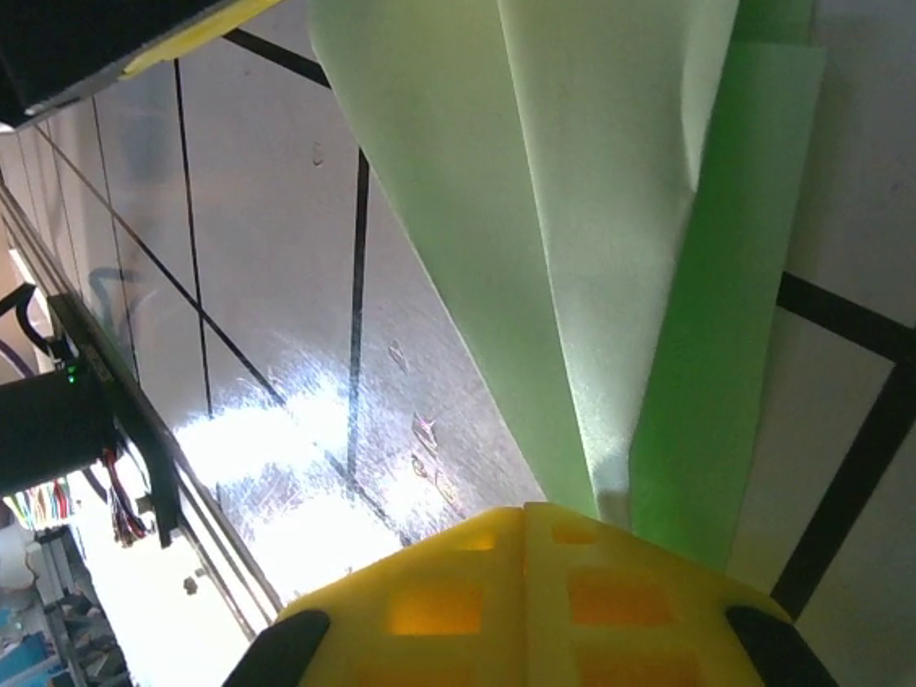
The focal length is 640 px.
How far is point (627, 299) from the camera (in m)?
0.083
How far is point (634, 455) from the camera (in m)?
0.092
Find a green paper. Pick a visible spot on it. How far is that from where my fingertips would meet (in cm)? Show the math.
Where the fingertips would meet: at (522, 540), depth ~ 9.3 cm
Green paper: at (700, 410), depth ~ 8.3 cm
Ahead = object depth - fingertip depth = 8.3 - 9.3 = -1.0 cm
Right of the fingertips ~ 2.3 cm
Down from the fingertips ~ -2.1 cm
Straight-line distance = sqrt(ahead**2 + right**2 + down**2) = sqrt((-1.0)**2 + 2.3**2 + (-2.1)**2) = 3.3 cm
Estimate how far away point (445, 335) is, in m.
0.122
